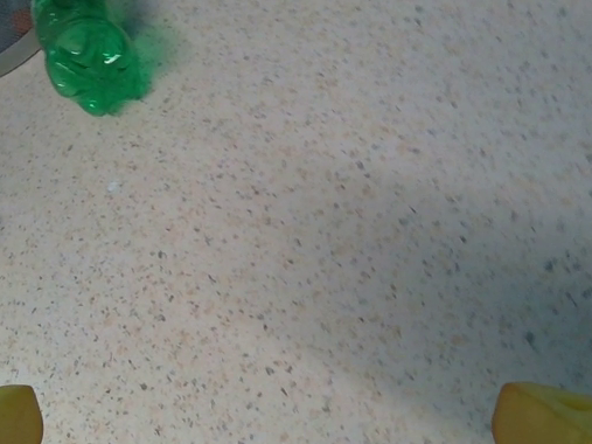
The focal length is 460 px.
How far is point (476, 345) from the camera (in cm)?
18.5
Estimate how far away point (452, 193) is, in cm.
21.4
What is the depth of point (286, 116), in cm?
27.2
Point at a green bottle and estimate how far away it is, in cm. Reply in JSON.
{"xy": [95, 69], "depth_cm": 30.3}
